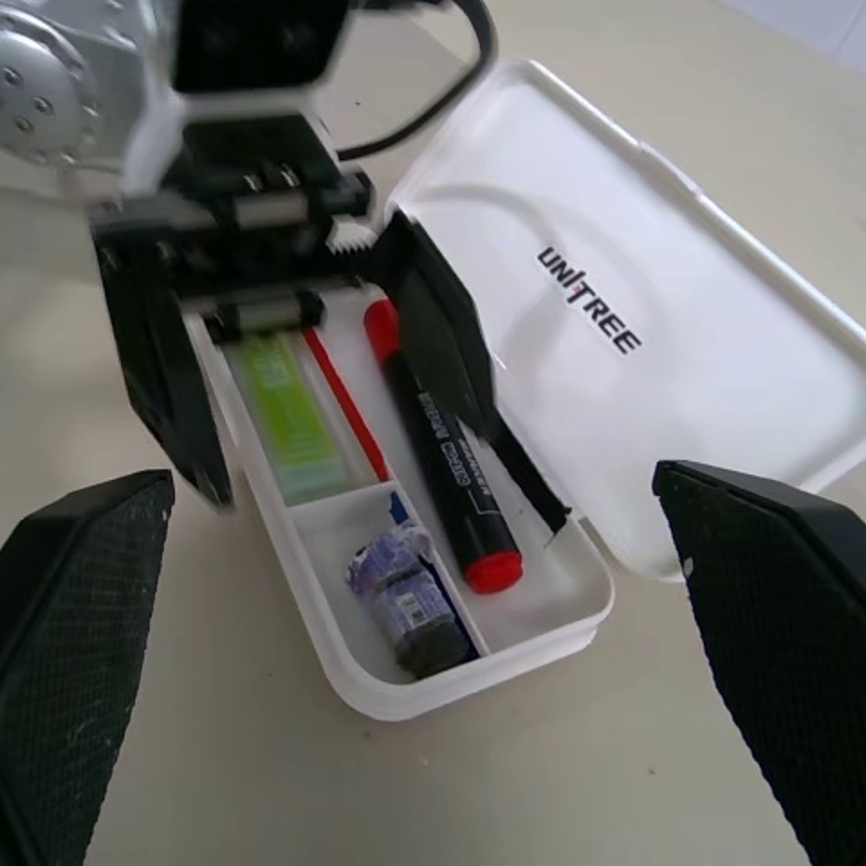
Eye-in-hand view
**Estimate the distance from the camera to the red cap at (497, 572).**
18.7cm

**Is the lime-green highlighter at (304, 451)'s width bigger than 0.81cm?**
Yes

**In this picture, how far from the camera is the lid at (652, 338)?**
18.7cm

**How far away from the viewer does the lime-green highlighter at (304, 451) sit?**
19.6cm

